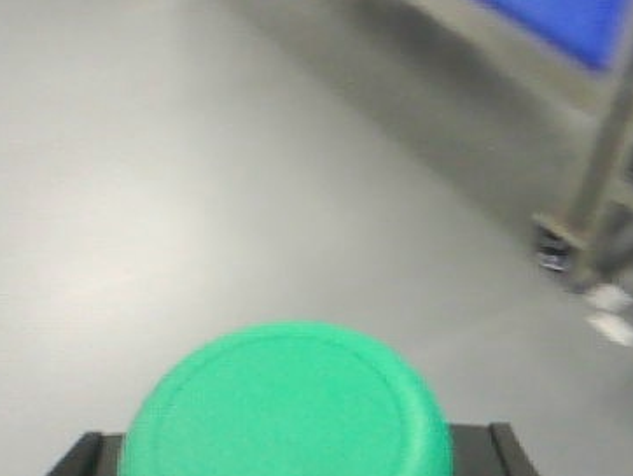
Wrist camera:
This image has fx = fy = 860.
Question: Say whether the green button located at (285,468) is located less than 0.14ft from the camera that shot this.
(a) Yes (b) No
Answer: b

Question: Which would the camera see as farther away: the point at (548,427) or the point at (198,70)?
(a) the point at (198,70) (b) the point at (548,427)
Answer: a

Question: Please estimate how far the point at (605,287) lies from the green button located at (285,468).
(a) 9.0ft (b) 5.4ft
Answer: b

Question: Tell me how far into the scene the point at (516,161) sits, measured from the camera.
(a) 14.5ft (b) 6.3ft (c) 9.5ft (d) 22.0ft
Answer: b

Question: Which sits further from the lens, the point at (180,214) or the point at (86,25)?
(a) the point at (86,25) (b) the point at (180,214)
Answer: a

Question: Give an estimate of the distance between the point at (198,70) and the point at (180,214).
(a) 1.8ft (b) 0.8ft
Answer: a

